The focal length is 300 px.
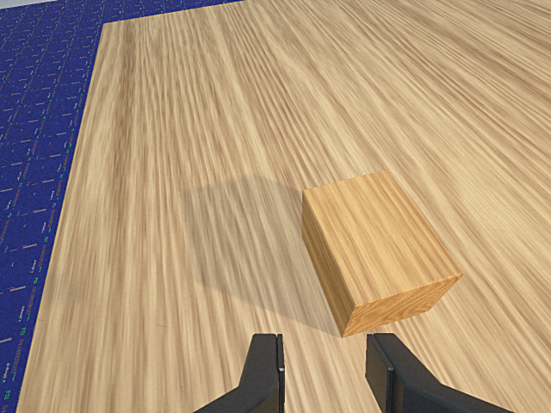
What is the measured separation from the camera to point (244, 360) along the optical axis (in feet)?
0.566

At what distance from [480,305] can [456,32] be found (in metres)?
0.386

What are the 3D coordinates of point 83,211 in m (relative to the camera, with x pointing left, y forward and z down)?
(0.157, 0.249, 0.004)

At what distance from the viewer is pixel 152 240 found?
0.227 meters

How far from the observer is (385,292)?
0.139m

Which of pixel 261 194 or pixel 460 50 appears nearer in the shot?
pixel 261 194

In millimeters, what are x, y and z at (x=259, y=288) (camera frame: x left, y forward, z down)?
(10, 199, 54)

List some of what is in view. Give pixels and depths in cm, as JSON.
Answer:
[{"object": "block", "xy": [374, 252], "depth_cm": 15.2}]

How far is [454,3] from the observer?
1.520ft

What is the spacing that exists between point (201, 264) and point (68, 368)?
0.094m

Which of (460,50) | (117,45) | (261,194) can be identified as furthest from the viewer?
(117,45)

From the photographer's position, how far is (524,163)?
252 mm

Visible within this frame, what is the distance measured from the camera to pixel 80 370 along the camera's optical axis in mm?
174

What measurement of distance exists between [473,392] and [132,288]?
0.208m

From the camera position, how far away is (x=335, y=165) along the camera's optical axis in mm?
264

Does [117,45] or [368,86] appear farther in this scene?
[117,45]

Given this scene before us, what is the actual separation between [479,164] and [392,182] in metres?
0.129

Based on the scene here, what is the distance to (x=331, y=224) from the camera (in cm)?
16.3
